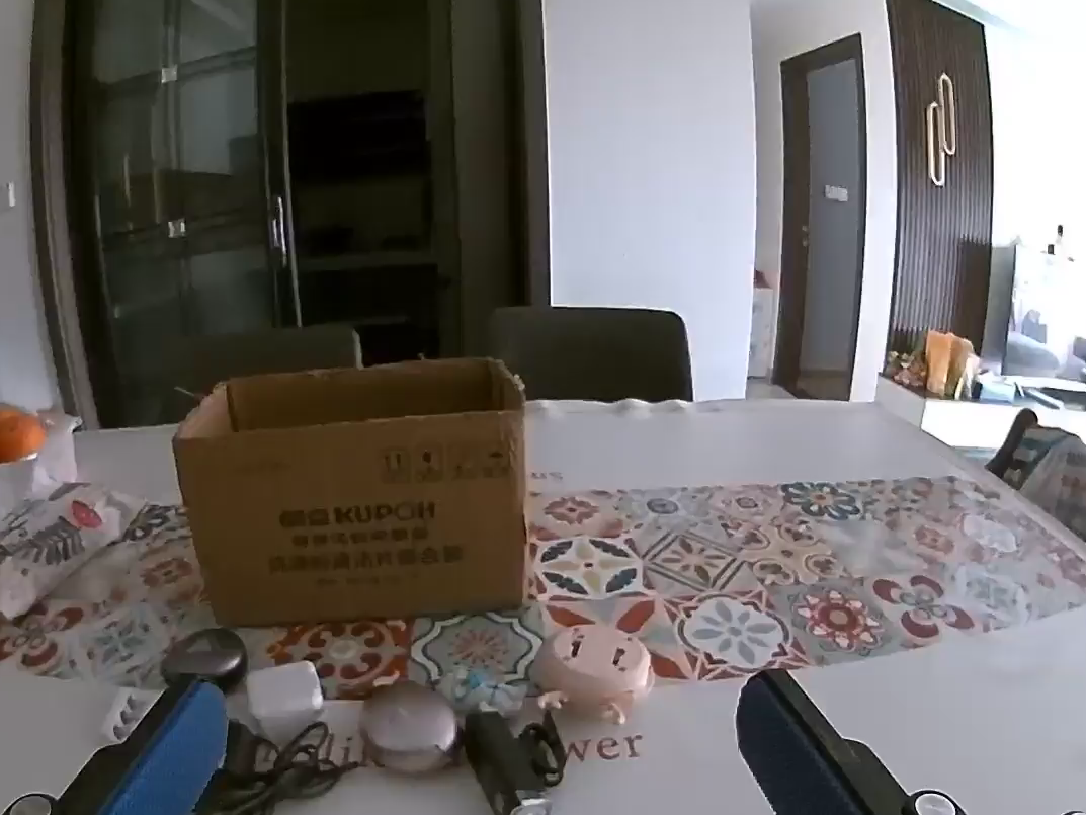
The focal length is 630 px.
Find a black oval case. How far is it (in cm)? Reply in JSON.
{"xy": [203, 657], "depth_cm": 36.3}
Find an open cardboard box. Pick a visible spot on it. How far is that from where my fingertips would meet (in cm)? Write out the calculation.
Where the fingertips would meet: at (484, 669), depth ≈ 12.9 cm
Open cardboard box: at (359, 498), depth ≈ 39.4 cm
Ahead = object depth − fingertip depth = 39.4 − 12.9 = 26.5 cm
Right of the fingertips ≈ -7.7 cm
Down from the fingertips ≈ -3.6 cm
Distance = √(ahead² + right² + down²) = √(26.5² + (-7.7)² + (-3.6)²) = 27.8 cm
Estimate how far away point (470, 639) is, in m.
0.42
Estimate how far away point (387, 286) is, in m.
1.84
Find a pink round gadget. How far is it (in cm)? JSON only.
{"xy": [592, 662], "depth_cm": 34.2}
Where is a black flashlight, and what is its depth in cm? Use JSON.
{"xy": [507, 778], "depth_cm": 28.1}
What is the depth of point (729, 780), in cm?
29.8
